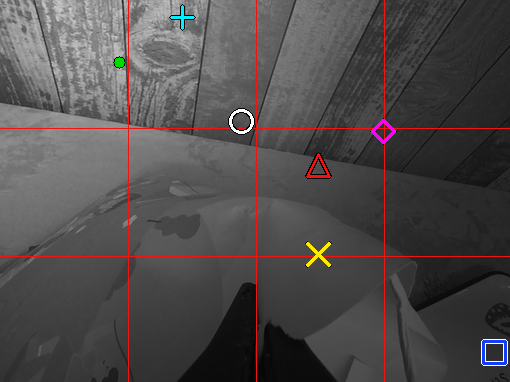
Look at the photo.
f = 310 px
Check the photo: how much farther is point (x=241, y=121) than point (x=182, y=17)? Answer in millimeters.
116 mm
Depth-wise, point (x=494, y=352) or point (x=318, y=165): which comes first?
point (x=494, y=352)
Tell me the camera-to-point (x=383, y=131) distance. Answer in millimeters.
498 mm
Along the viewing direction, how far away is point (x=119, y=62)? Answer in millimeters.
404 mm
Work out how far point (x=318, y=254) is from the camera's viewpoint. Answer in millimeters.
87 mm
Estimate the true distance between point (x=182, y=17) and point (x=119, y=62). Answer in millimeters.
107 mm
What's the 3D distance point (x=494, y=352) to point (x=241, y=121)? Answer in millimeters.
448 mm
